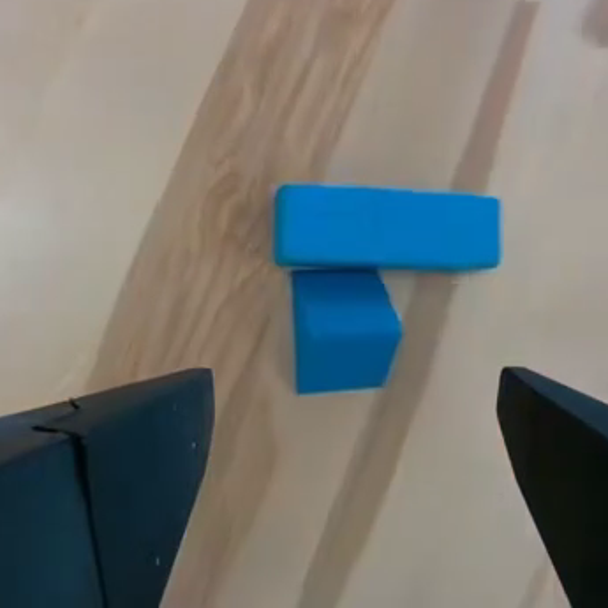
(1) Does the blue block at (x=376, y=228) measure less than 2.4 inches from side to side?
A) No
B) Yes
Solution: B
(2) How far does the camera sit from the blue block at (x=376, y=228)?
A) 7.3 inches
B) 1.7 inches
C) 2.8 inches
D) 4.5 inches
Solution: A
